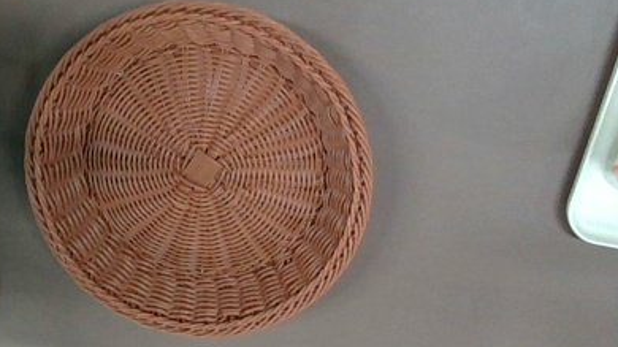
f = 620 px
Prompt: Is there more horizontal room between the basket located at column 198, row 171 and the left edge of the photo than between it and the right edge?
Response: No.

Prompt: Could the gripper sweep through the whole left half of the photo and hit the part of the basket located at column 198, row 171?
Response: Yes.

